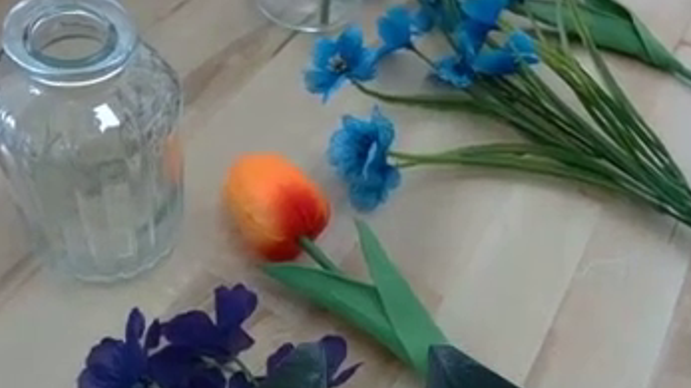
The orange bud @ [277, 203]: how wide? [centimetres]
3.9

